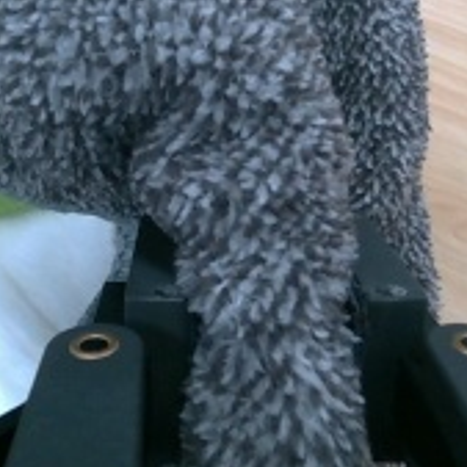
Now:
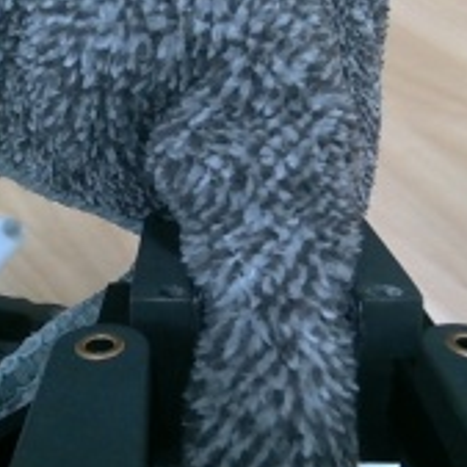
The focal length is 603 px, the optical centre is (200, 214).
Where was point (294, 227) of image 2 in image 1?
moved
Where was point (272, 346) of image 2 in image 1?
moved
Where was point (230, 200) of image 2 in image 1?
moved
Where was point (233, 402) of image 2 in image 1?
moved
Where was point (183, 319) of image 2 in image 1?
on the gripper
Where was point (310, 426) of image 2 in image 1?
moved
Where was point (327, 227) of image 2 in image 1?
moved
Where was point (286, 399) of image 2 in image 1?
moved
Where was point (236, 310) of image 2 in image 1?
moved
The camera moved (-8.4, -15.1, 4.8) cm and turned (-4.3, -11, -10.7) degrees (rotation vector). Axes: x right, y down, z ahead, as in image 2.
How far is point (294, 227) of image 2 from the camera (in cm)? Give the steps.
Match in image 1: it moved, so can't triangulate
Estimated depth ≈ 7.5 cm
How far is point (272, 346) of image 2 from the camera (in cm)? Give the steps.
Match in image 1: it moved, so can't triangulate
Estimated depth ≈ 7.1 cm
